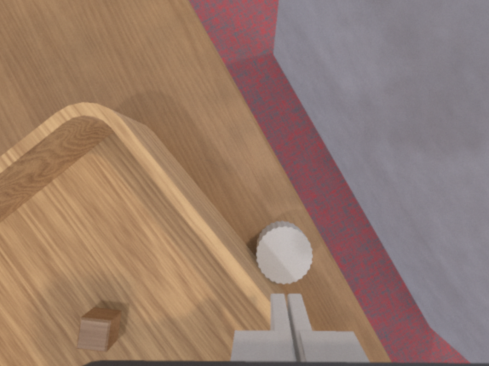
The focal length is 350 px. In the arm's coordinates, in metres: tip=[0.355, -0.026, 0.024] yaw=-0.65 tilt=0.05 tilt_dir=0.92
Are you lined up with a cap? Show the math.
Cap: at (284, 253)
Going straight down, the gripper lands at: (276, 271)
Offset right in the image ≈ 0.004 m
Offset up in the image ≈ 0.011 m
Image right, in the arm's axes = (cos(yaw), sin(yaw)) = (cos(-0.65), sin(-0.65)) = (0.796, -0.605)
Image up, in the arm's axes = (-sin(yaw), cos(yaw)) = (0.605, 0.796)
Move = offset right × image right + offset up × image up = 0.004 × (0.796, -0.605) + 0.011 × (0.605, 0.796) = (0.010, 0.006) m
Goal = tip + move = (0.355, -0.026) + (0.010, 0.006) = (0.365, -0.020) m
Length of the move = √(0.010² + 0.006²) = 0.012 m
Lined up (within 0.02 m)? 0.012 < 0.02, so yes
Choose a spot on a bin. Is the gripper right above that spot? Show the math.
Bin: at (95, 250)
Going straight down, the gripper lands at: (276, 271)
Offset right in the image ≈ -0.115 m
Offset up in the image ≈ 0.006 m
Image right, in the arm's axes = (cos(yaw), sin(yaw)) = (cos(-0.65), sin(-0.65)) = (0.796, -0.605)
Image up, in the arm's axes = (-sin(yaw), cos(yaw)) = (0.605, 0.796)
Move = offset right × image right + offset up × image up = -0.115 × (0.796, -0.605) + 0.006 × (0.605, 0.796) = (-0.088, 0.074) m
Goal = tip + move = (0.355, -0.026) + (-0.088, 0.074) = (0.267, 0.048) m
Length of the move = √((-0.088)² + 0.074²) = 0.115 m
Lined up (within 0.02 m)? 0.115 ≥ 0.02, so no
